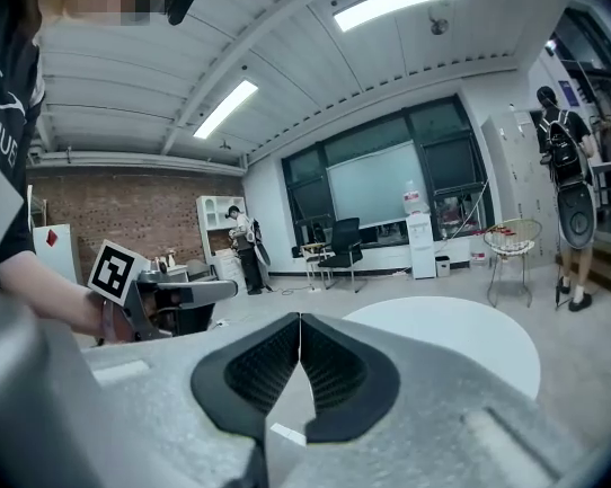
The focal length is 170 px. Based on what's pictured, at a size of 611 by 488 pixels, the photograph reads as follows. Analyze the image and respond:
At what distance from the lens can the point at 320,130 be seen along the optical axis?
8.697 feet

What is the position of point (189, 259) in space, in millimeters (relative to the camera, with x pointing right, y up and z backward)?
(-2136, -323, -2802)

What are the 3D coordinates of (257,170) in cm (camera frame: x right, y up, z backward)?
(-108.7, 164.9, -355.1)

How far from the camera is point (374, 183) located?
2690 mm

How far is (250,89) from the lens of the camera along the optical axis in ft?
4.382

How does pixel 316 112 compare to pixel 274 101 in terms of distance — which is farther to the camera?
pixel 316 112

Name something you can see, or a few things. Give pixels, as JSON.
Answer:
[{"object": "table", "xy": [451, 338]}]

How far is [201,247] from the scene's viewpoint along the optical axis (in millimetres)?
3004

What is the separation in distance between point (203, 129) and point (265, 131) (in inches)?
51.85

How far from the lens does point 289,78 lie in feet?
5.244

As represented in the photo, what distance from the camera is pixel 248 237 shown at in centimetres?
278.5

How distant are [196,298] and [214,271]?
3.031m

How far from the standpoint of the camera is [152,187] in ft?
7.352

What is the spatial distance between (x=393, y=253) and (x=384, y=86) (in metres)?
2.594

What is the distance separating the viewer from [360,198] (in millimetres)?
2879

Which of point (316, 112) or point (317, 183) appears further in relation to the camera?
point (317, 183)

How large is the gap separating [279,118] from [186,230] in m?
2.622
